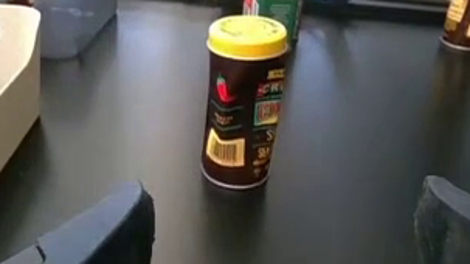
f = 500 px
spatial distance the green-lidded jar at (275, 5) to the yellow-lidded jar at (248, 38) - 256 mm
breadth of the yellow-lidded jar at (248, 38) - 48 mm
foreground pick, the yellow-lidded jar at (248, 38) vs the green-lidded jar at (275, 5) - the yellow-lidded jar
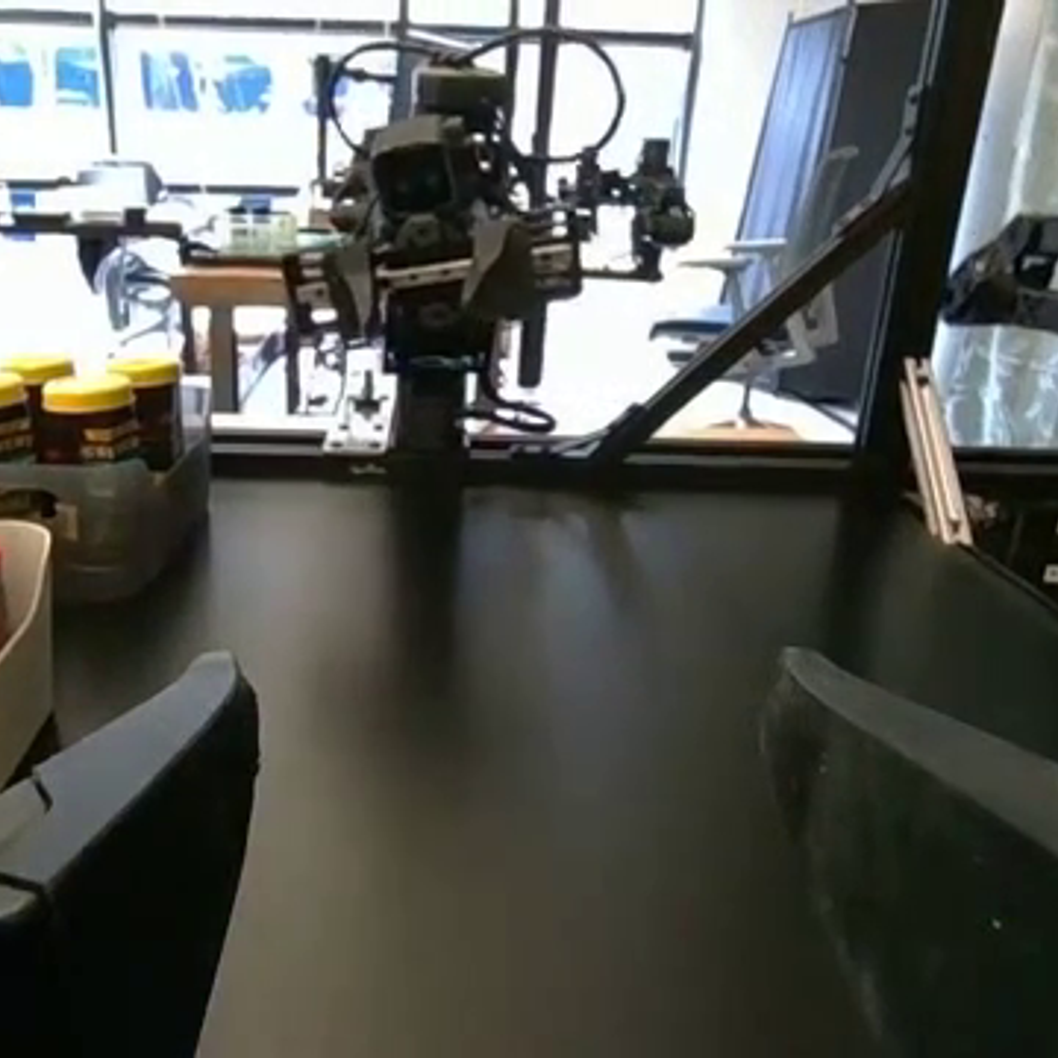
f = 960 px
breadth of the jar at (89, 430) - 50 mm
